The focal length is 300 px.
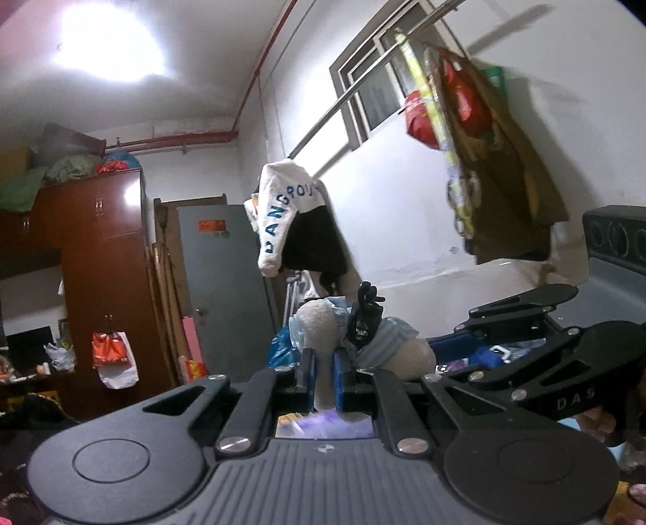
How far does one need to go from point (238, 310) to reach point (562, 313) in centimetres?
266.8

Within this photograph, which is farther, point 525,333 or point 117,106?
point 117,106

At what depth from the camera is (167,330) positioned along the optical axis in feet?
7.490

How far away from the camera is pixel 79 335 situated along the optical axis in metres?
1.721

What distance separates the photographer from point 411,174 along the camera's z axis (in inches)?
42.30

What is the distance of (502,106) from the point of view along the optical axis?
1.957 ft

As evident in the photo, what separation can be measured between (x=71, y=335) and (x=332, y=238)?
2087 mm

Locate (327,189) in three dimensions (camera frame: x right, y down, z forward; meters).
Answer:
(0.015, -0.537, 1.592)

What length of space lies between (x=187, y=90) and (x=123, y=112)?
0.740m

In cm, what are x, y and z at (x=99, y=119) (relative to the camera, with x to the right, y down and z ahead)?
(-226.7, -169.8, 204.4)

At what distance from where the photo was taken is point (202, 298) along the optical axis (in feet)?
8.148

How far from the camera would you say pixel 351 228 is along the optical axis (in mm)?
1467

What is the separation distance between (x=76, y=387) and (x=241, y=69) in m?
2.939

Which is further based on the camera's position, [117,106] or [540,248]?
[117,106]

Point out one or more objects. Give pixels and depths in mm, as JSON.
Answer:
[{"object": "cream plush toy", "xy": [319, 323], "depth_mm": 165}, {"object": "wall", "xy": [403, 195], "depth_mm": 1131}, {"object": "grey door", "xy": [222, 291], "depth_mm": 2580}]

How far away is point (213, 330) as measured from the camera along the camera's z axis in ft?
8.204

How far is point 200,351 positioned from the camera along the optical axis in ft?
7.929

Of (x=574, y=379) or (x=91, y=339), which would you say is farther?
(x=91, y=339)
